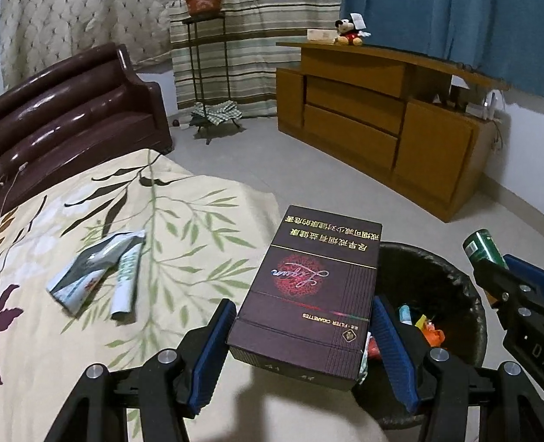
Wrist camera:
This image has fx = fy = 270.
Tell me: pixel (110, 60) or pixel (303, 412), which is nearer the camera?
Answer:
pixel (303, 412)
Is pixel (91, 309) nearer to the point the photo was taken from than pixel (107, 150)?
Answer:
yes
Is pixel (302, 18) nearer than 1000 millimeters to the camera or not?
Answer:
no
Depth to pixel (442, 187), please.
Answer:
987 millimeters
